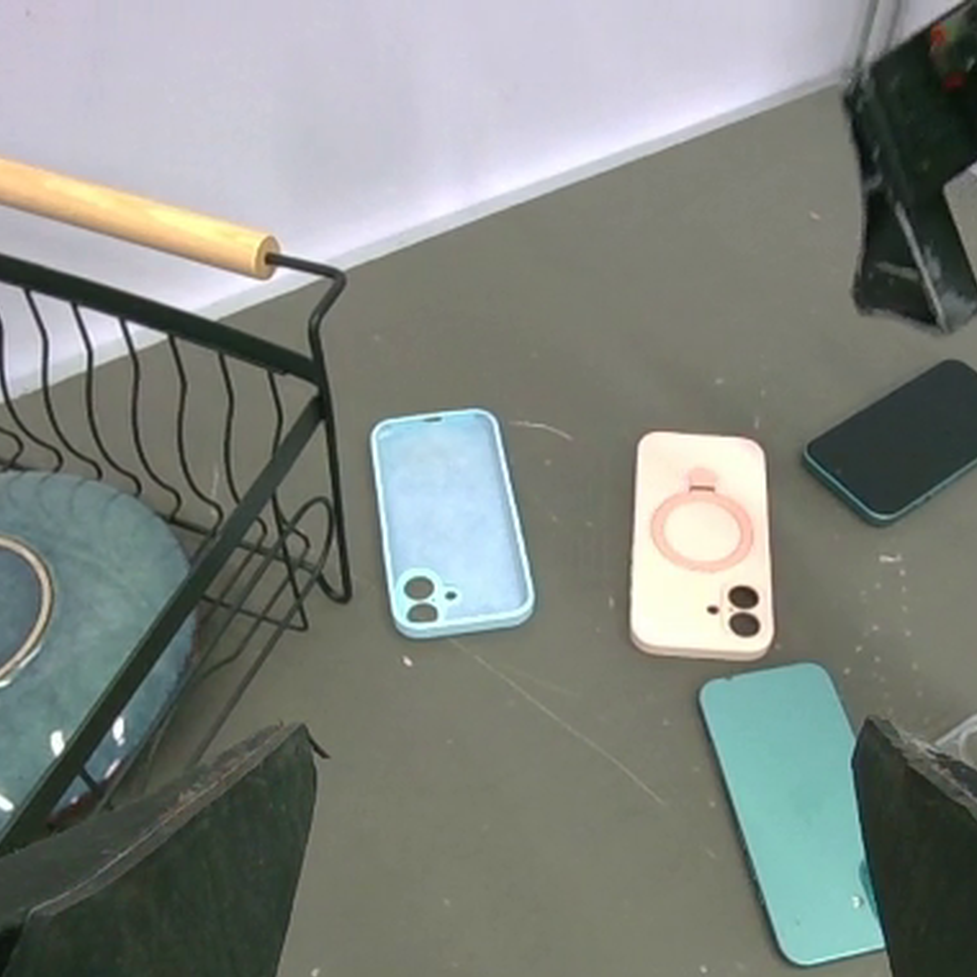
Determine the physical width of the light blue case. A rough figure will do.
78 mm
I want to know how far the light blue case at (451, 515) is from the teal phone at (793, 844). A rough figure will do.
260 mm
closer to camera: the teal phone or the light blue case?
The teal phone
